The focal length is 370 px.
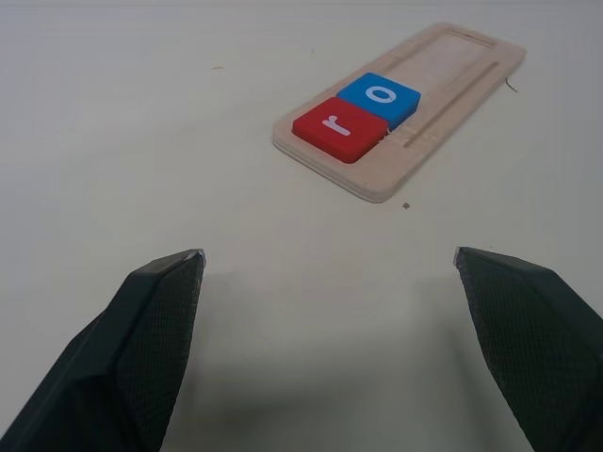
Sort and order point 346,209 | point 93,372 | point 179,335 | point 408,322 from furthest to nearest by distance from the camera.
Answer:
point 346,209 > point 408,322 > point 179,335 > point 93,372

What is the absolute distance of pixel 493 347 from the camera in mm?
84

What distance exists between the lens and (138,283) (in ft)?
0.244

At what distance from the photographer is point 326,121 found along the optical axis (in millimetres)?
151

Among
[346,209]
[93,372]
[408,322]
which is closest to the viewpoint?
[93,372]

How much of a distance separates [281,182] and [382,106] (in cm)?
5.8

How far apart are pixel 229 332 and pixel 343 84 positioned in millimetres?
134

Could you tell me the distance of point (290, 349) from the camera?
102 millimetres

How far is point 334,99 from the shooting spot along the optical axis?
163 millimetres

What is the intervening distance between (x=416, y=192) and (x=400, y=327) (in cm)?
5.8

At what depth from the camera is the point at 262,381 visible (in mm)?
96

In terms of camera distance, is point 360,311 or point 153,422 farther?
point 360,311

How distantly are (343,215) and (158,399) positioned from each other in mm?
85

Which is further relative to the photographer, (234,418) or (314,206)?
(314,206)

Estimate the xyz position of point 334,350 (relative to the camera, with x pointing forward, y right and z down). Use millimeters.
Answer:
(102, 9, 34)

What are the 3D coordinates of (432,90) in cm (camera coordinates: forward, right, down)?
(18.3, 6.6, -7.0)

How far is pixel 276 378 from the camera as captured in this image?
0.318 ft

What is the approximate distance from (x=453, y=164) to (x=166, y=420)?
137mm

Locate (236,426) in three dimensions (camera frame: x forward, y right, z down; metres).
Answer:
(0.089, -0.016, 0.048)

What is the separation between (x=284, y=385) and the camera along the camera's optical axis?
0.314 feet

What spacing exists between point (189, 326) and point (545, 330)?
0.253 ft

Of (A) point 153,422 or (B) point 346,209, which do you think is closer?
(A) point 153,422

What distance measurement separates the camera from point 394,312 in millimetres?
109
